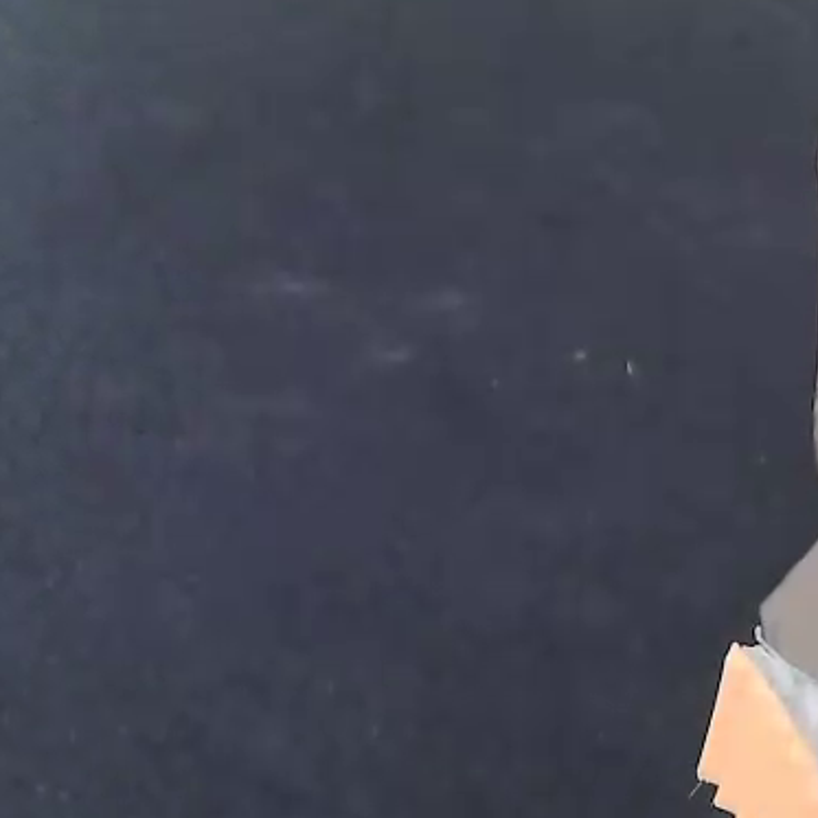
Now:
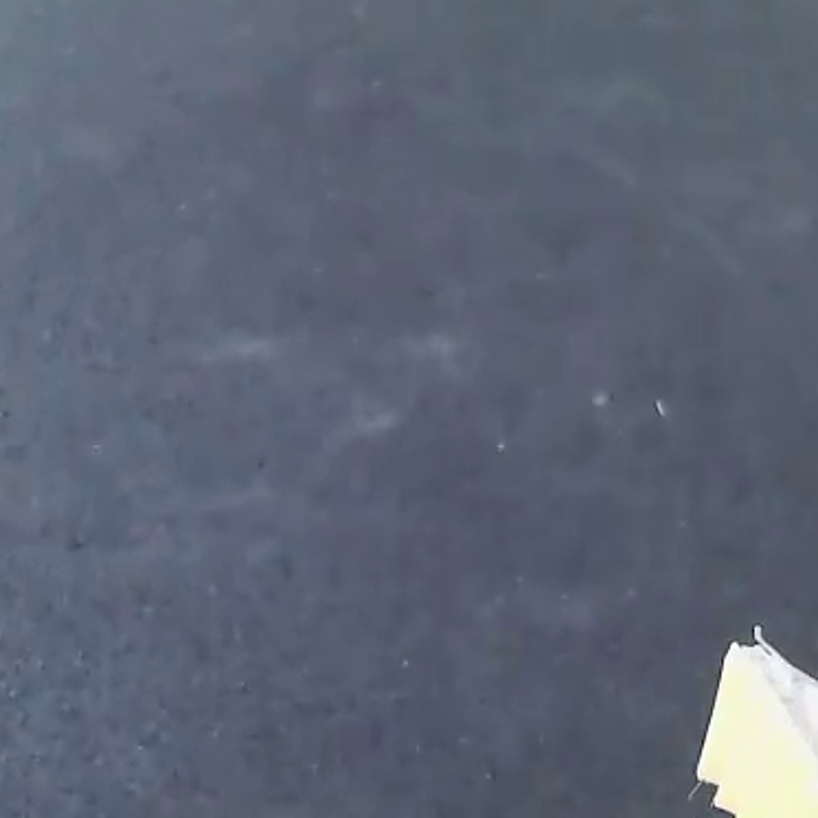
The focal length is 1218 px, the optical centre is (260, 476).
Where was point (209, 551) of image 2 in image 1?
[247, 444]
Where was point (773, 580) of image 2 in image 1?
[712, 511]
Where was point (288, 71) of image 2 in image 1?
[336, 68]
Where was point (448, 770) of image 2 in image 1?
[432, 634]
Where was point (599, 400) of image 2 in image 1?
[580, 356]
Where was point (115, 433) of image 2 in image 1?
[175, 345]
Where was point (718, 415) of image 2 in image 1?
[675, 376]
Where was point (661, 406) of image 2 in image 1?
[631, 368]
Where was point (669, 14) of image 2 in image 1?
[666, 47]
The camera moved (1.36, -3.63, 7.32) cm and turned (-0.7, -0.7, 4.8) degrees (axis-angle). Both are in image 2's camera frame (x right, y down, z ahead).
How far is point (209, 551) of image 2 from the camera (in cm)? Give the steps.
Same point in image 1: (247, 444)
Lens distortion: small
With the camera's turn undone = (247, 444) rotated by (0.7, 0.7, -4.8) degrees = (259, 430)
Disparity in y = 430 − 551 = -121 px
Pixels from centre = 430 − 476 = -46 px
Depth = (focal length × move down − pixels from centre × move ahead) / disparity = (1218 × (-3.63) − (-46) × 7.32) / (-121) = (-4421.34 − (-336.72)) / (-121) = -4084.62 / (-121) = 33.8 cm
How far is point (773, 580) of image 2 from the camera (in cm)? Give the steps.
Same point in image 1: (712, 511)
Lens distortion: too large to triangulate
Depth by eye ≈ 32.7 cm
